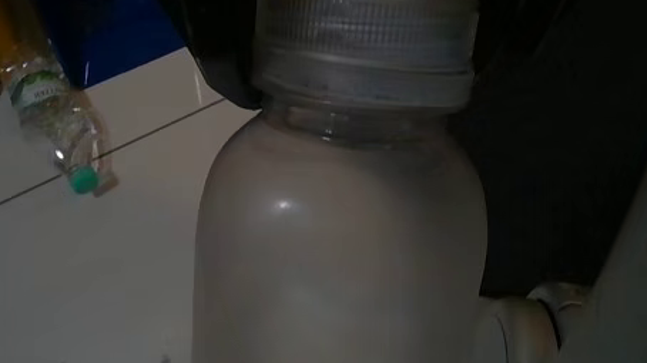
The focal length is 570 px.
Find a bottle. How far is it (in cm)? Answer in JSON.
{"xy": [56, 123], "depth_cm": 58.2}
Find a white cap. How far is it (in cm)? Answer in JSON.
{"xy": [354, 41], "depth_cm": 7.6}
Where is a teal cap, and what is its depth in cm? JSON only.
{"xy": [84, 180], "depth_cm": 55.0}
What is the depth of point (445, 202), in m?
0.093
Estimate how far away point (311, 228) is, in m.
0.089
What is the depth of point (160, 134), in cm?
59.7
